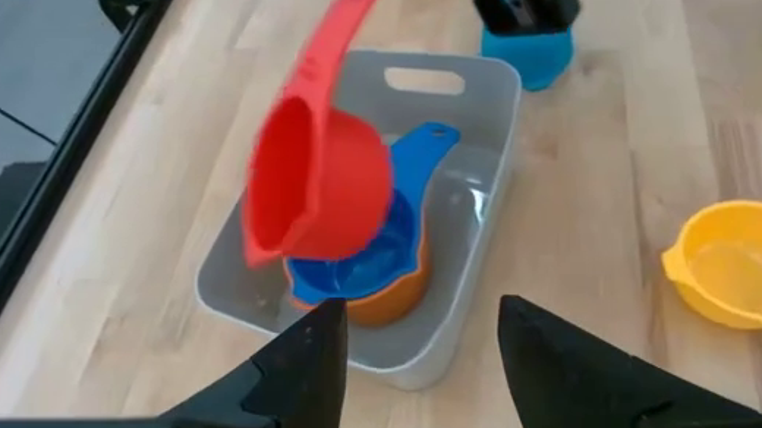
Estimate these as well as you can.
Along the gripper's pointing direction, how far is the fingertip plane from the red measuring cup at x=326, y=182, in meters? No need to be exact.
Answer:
About 0.09 meters, forward only.
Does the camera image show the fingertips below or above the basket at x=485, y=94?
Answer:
In the camera image, the fingertips are below the basket at x=485, y=94.
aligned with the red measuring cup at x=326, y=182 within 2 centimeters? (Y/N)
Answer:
N.
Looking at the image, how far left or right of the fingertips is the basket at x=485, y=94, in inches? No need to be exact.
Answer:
2 inches to the right, roughly.
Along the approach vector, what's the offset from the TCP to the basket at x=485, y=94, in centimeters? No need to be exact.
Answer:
21 centimeters ahead.
